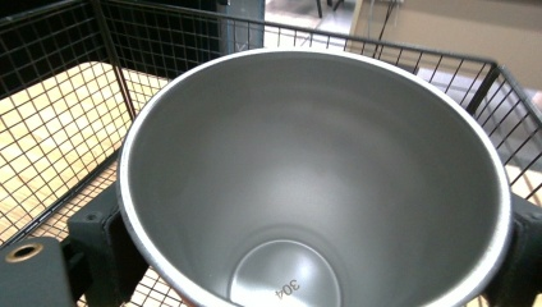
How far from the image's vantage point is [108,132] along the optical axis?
363mm

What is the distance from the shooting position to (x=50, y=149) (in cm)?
33.5

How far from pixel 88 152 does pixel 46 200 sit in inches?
2.86

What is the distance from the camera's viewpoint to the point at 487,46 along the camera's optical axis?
1.233 metres

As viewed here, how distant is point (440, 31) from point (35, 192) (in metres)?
1.527

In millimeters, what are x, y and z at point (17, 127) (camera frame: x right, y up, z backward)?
(-336, 34, -366)

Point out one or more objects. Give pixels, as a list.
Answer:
- steel cup [313,173]

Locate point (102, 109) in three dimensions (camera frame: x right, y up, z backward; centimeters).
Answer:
(-24.4, 6.4, -40.3)

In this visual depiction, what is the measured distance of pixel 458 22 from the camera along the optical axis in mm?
1215

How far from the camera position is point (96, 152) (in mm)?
334

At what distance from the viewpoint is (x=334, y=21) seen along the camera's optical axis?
294.1 centimetres

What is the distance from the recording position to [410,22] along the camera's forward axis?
1268 mm

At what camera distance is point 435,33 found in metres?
1.269
